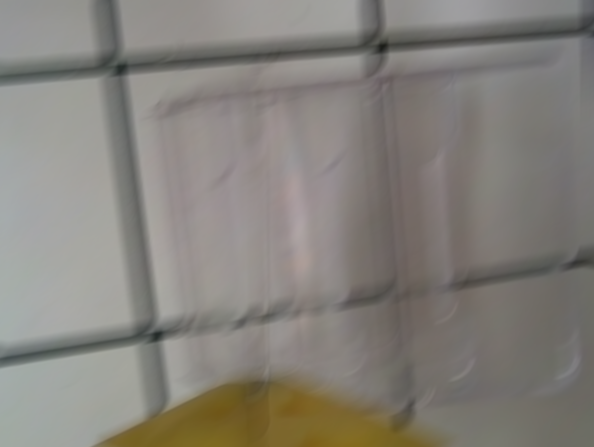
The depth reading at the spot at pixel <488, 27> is 227 millimeters.
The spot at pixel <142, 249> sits 200 millimeters from the camera.
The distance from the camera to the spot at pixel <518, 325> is 249 millimeters.
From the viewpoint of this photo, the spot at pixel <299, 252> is 216 millimeters away.
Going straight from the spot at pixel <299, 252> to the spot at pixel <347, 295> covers 27 millimeters.
